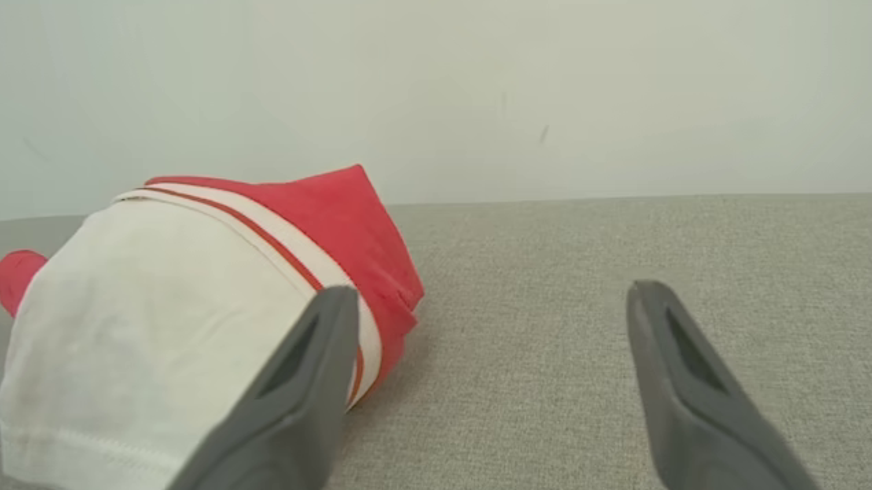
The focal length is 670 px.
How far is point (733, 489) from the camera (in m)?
0.07
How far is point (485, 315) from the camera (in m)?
0.33
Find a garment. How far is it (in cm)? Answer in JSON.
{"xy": [159, 305], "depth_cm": 21.8}
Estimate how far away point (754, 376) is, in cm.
27.2
